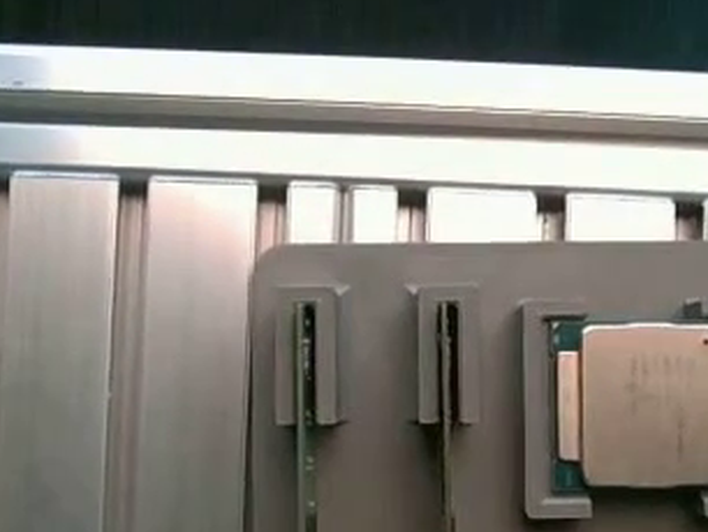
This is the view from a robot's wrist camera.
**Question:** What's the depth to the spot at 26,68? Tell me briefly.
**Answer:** I'd estimate 0.273 m.

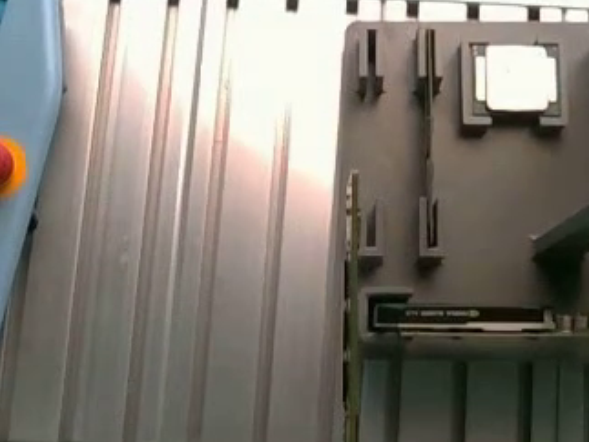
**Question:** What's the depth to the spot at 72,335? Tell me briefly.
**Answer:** I'd estimate 0.446 m.

